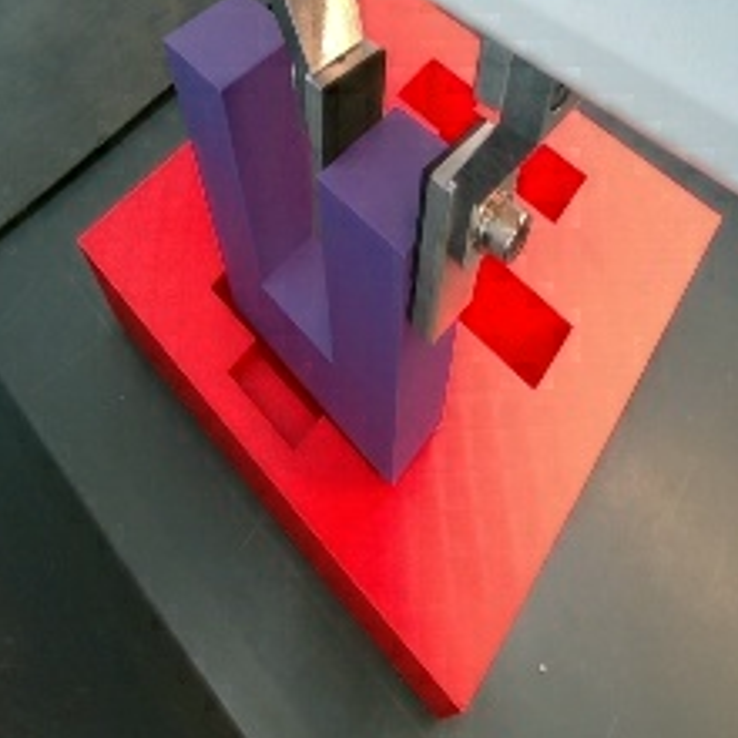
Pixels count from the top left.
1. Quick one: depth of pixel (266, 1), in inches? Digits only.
15.4
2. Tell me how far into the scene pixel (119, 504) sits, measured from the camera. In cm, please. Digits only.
25.3
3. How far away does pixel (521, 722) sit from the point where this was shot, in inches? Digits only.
8.9
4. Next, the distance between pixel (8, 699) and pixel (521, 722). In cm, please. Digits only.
19.2
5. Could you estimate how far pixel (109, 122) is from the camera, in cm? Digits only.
33.7
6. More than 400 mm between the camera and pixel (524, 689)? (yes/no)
No.
